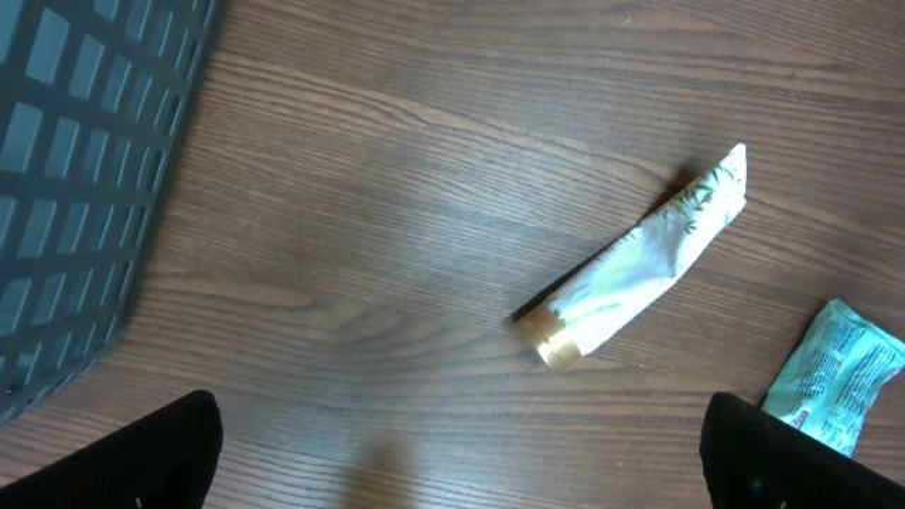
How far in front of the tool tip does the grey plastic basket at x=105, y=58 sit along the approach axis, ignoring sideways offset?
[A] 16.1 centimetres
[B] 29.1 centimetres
[A] 16.1 centimetres

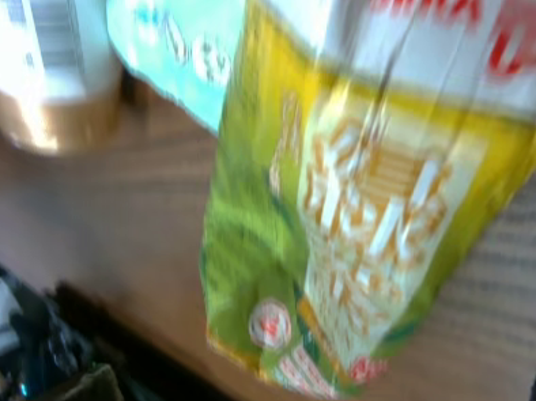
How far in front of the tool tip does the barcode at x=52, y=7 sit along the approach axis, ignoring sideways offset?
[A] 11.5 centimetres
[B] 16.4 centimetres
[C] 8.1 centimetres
[C] 8.1 centimetres

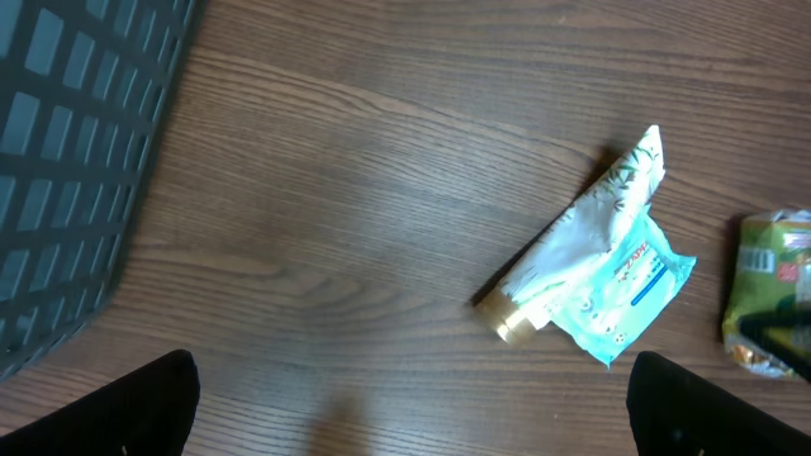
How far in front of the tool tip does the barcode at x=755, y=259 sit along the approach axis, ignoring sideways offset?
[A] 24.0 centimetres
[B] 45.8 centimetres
[A] 24.0 centimetres

